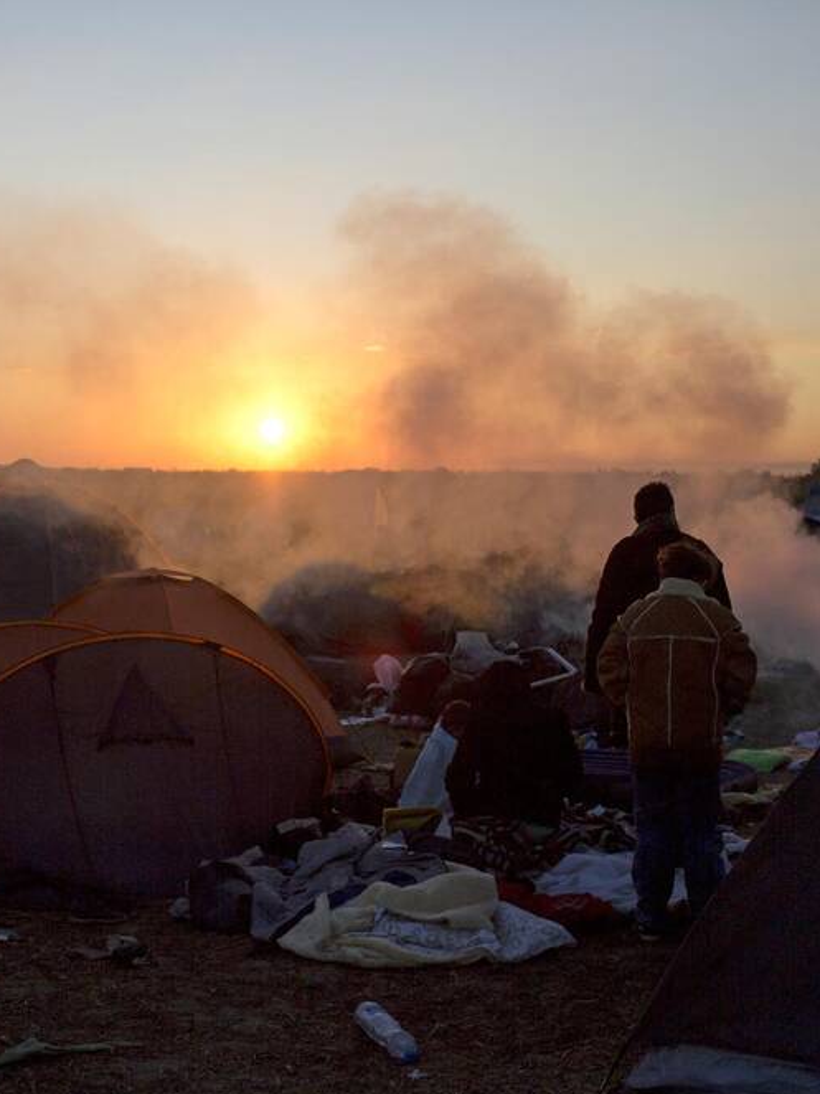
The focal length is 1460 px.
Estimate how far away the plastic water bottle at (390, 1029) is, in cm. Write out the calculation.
Endpoints: (357, 1004), (418, 1061)
True span ≈ 32.0 cm
Span in the image = √((418 − 357)² + (1061 − 1004)²) = 83 px
Depth = focal length × true span ÷ span in the image = 1460 × 32.0 ÷ 83 = 562.9 cm
